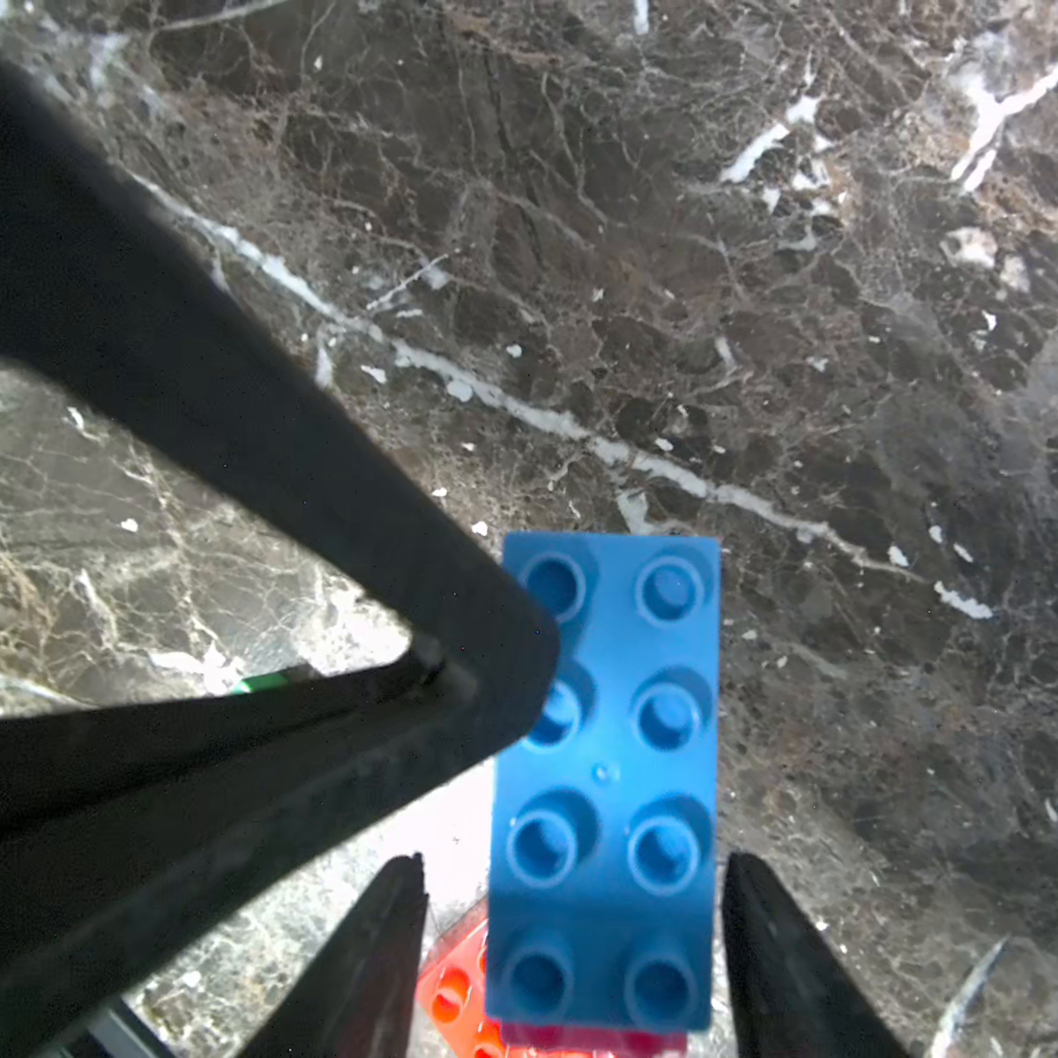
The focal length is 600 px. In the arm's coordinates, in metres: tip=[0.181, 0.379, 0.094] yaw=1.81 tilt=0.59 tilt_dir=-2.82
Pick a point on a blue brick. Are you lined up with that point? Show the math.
Blue brick: pixel (604, 733)
Spot straight below the gripper: (572, 883)
Gap right in the picture ≈ 0.005 m
Gap up in the picture ≈ 0.024 m
Picture right, in the arm's axes = (cos(yaw), sin(yaw)) = (cos(1.81), sin(1.81)) = (-0.237, 0.972)
Picture up, in the arm's axes = (-sin(yaw), cos(yaw)) = (-0.972, -0.237)
Move = gap right × picture right + gap up × picture up = 0.005 × (-0.237, 0.972) + 0.024 × (-0.972, -0.237) = (-0.025, -0.001) m
Target = tip + move = (0.181, 0.379) + (-0.025, -0.001) = (0.156, 0.378) m
Distance to move = √((-0.025)² + (-0.001)²) = 0.025 m
Lined up (within 0.02 m)? 0.025 ≥ 0.02, so no
